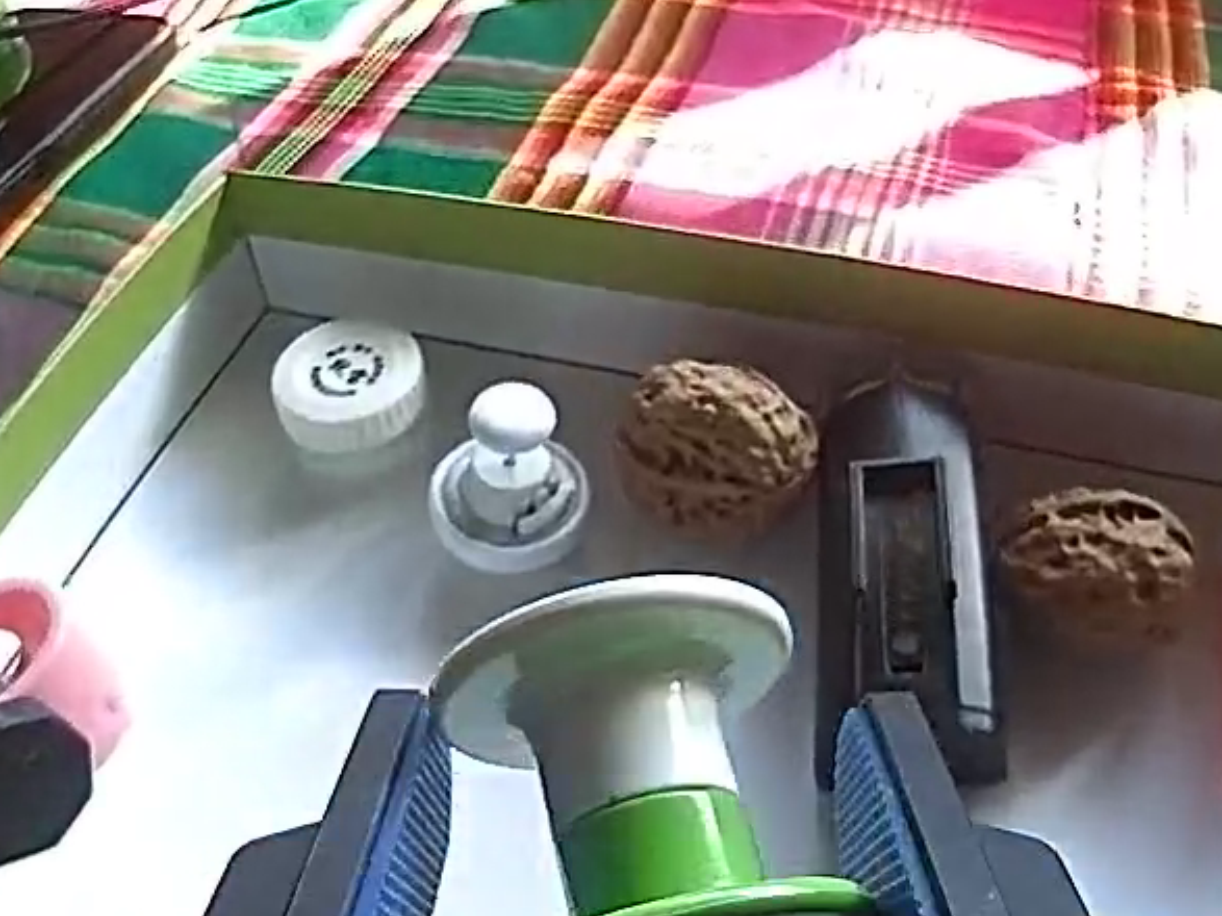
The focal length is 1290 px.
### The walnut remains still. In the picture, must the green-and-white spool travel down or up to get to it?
up

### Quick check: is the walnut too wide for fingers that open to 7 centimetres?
nope

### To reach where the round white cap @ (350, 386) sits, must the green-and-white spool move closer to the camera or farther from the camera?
farther

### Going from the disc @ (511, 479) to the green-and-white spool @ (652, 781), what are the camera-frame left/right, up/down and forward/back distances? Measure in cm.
right 2.0; down 1.9; back 9.3

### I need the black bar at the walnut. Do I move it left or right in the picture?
left

